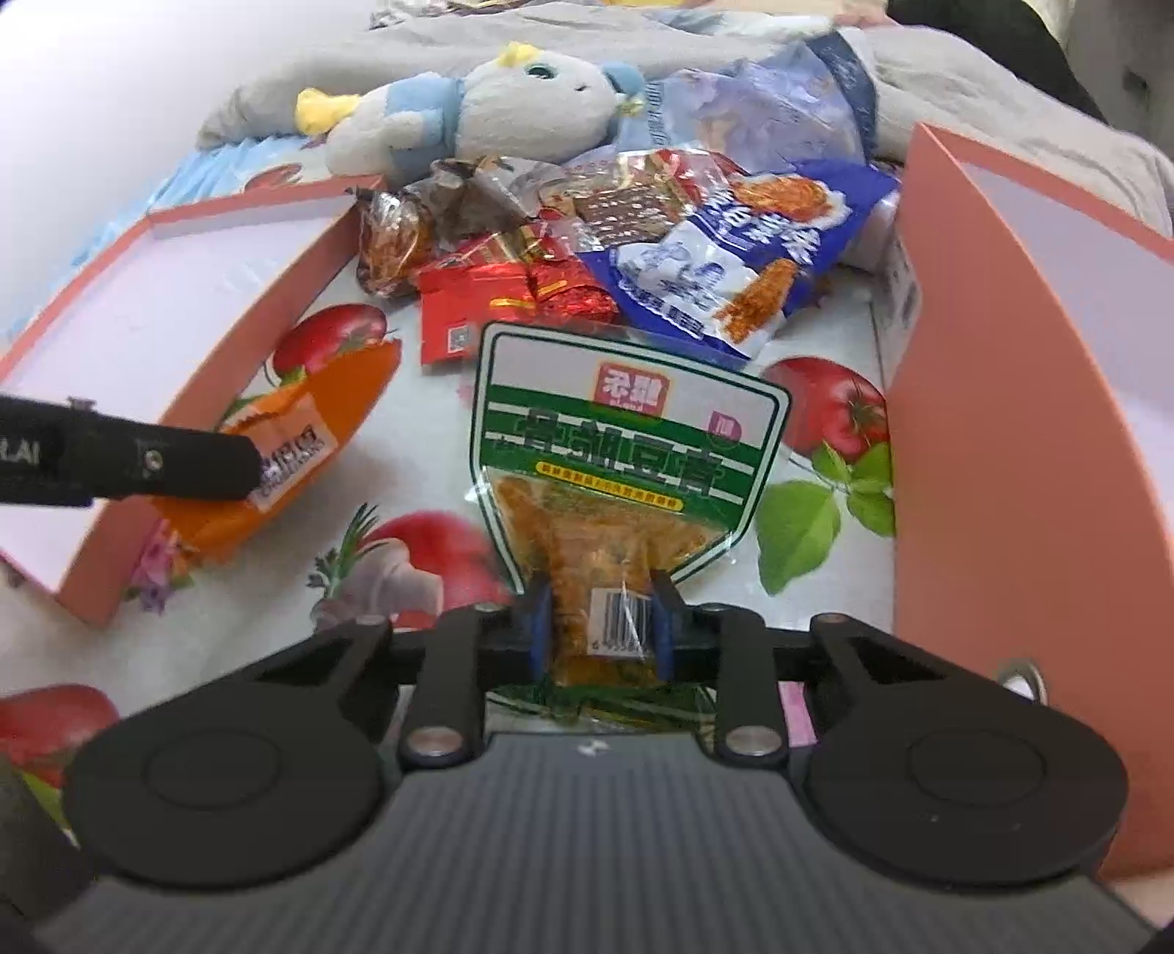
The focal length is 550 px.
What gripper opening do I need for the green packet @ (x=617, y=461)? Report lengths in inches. 3.2 in
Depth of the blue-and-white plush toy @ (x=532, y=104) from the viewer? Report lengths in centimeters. 31.9 cm
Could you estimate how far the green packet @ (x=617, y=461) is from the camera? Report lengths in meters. 0.158 m
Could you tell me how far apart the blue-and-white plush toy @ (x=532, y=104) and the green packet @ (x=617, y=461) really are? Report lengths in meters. 0.296 m
